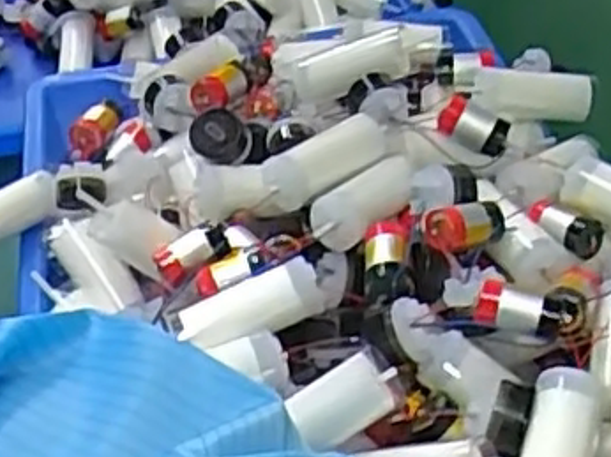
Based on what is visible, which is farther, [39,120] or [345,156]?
[39,120]

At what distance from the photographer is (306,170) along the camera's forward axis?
15.62 inches

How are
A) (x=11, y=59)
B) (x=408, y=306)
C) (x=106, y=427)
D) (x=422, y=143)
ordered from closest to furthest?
(x=106, y=427) < (x=408, y=306) < (x=422, y=143) < (x=11, y=59)

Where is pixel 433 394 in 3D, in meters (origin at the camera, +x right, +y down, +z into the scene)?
(0.042, 0.055, 0.352)

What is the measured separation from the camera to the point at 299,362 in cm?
36.2

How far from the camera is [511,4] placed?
0.892 m

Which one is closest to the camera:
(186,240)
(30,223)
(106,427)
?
(106,427)

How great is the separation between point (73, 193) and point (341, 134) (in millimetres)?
129

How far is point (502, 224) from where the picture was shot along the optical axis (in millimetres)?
387

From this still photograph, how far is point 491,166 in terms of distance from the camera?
1.371 feet

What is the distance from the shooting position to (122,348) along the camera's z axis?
30.9 cm

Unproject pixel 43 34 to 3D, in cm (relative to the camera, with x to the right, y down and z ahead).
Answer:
(-16.7, -12.4, 67.3)

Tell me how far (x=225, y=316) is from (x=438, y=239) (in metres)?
0.080

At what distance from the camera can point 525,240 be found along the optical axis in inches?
14.88

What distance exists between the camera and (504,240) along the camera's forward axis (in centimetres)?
38.1

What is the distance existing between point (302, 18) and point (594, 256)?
0.320 m

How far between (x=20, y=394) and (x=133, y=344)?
34 mm

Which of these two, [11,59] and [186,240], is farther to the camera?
[11,59]

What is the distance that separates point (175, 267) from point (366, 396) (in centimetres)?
9.4

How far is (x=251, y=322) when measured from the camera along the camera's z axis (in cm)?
35.9

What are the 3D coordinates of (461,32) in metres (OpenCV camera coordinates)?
(0.088, -0.110, 0.595)

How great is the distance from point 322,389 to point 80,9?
404 mm

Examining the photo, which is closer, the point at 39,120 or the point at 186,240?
the point at 186,240
